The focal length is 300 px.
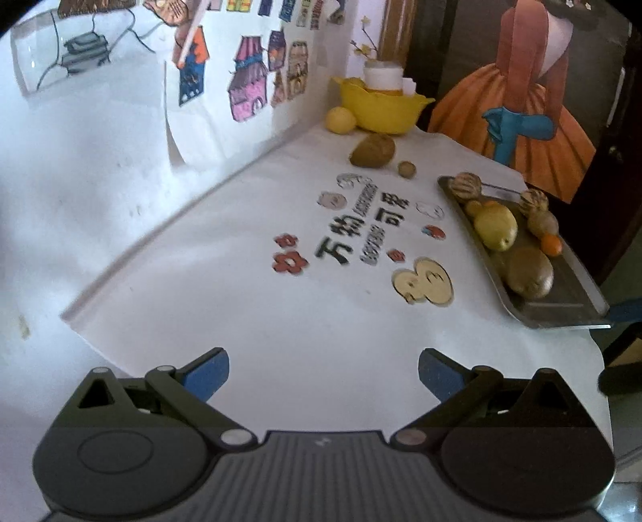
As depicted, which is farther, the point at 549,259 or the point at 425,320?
the point at 549,259

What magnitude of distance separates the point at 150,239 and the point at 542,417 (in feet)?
1.03

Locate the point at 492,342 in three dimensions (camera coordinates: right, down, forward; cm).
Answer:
(14.9, 5.7, 22.9)

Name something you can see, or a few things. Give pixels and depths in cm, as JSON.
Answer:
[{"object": "yellow plastic bowl", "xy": [381, 109], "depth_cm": 51.6}, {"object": "brown oval fruit", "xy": [373, 149], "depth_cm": 41.5}, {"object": "small round nut-like fruit", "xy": [406, 169], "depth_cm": 42.8}, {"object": "yellow fruit", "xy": [340, 119], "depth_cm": 52.0}, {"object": "duck drawing", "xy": [423, 281], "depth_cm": 27.3}]

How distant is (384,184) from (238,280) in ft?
0.88

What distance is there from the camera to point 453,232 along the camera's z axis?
0.34m

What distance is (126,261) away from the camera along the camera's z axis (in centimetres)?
23.1

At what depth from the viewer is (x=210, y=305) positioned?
220 millimetres

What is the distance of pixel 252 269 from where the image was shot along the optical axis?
0.832ft

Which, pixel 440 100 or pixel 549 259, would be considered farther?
pixel 440 100

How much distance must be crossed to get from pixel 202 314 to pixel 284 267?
8.4cm

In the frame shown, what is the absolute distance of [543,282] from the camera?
245mm

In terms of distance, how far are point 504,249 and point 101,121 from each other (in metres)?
0.42

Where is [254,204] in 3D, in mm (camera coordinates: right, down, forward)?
(-77, -83, 324)

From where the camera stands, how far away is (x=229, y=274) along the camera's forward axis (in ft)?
0.81

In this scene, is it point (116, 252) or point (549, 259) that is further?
point (549, 259)

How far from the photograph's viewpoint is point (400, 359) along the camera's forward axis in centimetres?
20.9

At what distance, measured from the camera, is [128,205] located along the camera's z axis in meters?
0.22
